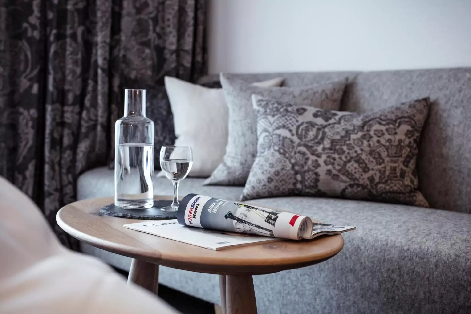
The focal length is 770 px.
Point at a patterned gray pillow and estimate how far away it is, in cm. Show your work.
Position in the image: (337, 153)
Edges: (258, 152), (416, 153)
Apparent size = sqrt((416 - 258)^2 + (153 - 152)^2) = 158 px
Physical size: about 48.8 cm
Distance = focal length * physical size / apparent size = 770 * 48.8 / 158 = 237.8 cm
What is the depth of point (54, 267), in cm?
101.0
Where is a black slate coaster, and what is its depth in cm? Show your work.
Position in the image: (140, 213)
Edges: (99, 211), (176, 213)
Apparent size = sqrt((176 - 99)^2 + (213 - 211)^2) = 77 px
Physical size: about 18.1 cm
Distance = focal length * physical size / apparent size = 770 * 18.1 / 77 = 181.0 cm
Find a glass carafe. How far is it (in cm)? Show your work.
Position in the image: (134, 154)
Edges: (132, 209), (134, 89)
Apparent size = sqrt((134 - 132)^2 + (209 - 89)^2) = 120 px
Physical size: about 29.2 cm
Distance = focal length * physical size / apparent size = 770 * 29.2 / 120 = 187.4 cm
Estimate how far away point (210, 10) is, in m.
3.599
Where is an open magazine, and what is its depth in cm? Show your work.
Position in the image: (233, 224)
Edges: (123, 226), (353, 227)
Apparent size = sqrt((353 - 123)^2 + (227 - 226)^2) = 230 px
Physical size: about 48.6 cm
Distance = focal length * physical size / apparent size = 770 * 48.6 / 230 = 162.7 cm
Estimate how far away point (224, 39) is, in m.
3.517
